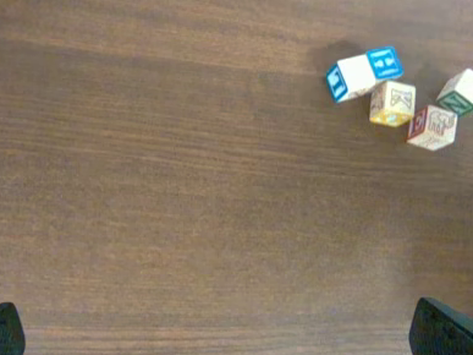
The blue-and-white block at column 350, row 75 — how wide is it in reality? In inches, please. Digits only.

1.7

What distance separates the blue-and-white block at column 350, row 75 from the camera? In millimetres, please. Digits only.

370

